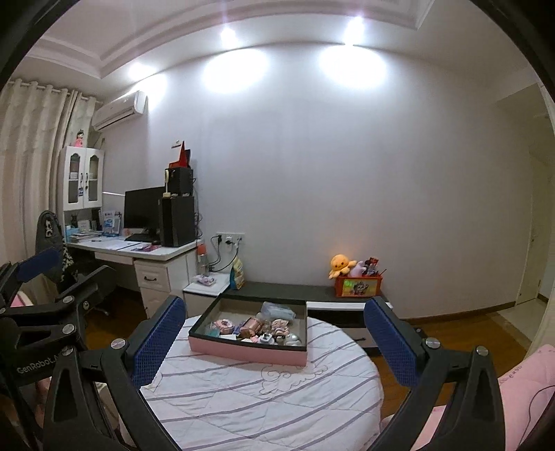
How far away from the viewer does the spot at [262, 222] sit? Answer: The spot at [262, 222] lies at roughly 1.60 m from the camera.
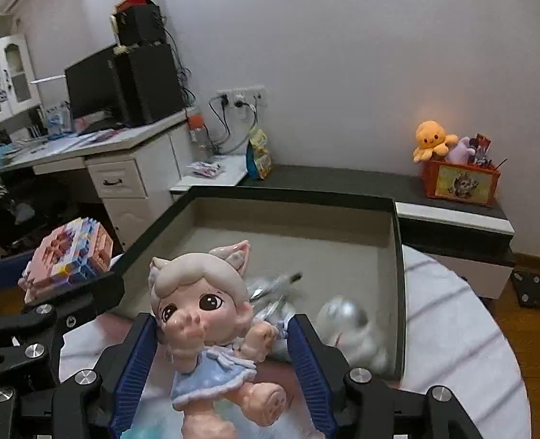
How far away from the viewer does the spot at [385, 155] sit? Answer: The spot at [385, 155] lies at roughly 1.23 m from the camera.
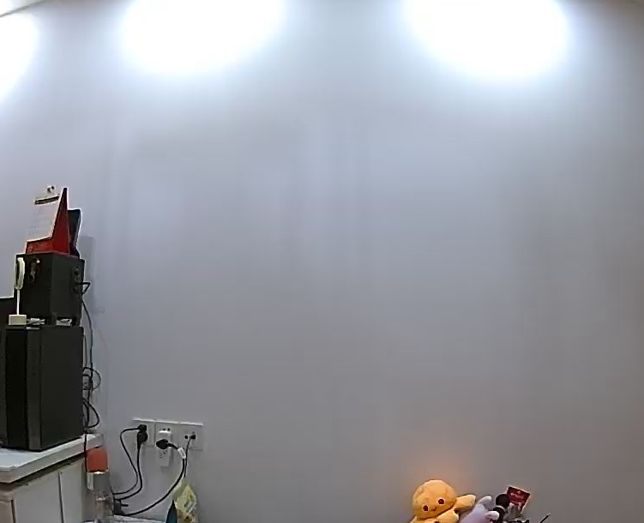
How far away from the viewer does the spot at [443, 495] sit? Answer: The spot at [443, 495] lies at roughly 1.33 m from the camera.
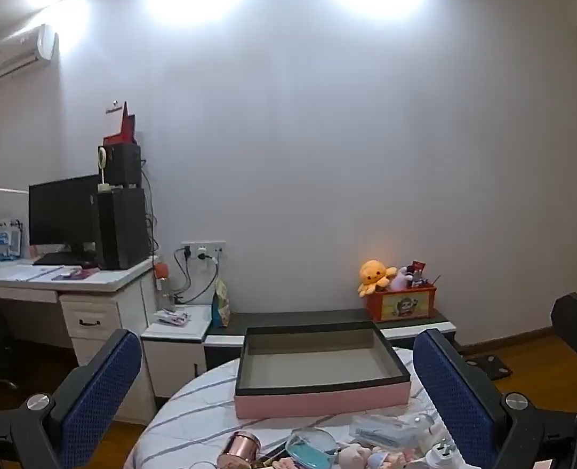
How far away from the viewer does the spot at [344, 206] sit? Answer: The spot at [344, 206] lies at roughly 1.62 m from the camera.
